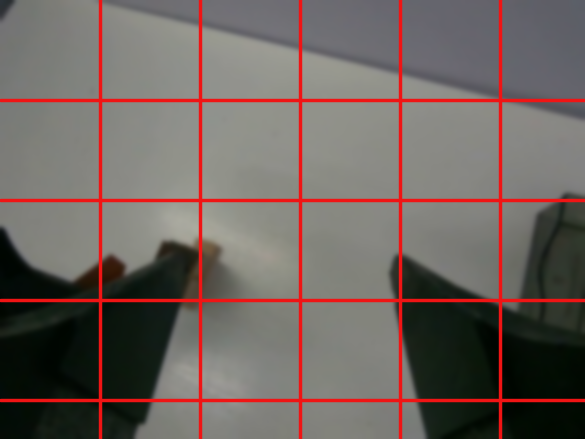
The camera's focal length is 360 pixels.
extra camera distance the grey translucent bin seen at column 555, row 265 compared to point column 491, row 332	12.9 inches
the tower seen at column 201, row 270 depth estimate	17.6 inches
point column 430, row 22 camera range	16.6 inches
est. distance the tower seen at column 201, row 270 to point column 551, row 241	16.1 inches
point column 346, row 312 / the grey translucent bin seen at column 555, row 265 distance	9.6 inches
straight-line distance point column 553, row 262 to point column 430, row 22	12.3 inches
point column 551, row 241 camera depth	15.7 inches
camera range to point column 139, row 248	19.6 inches
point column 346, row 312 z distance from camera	17.3 inches
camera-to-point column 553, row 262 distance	15.8 inches
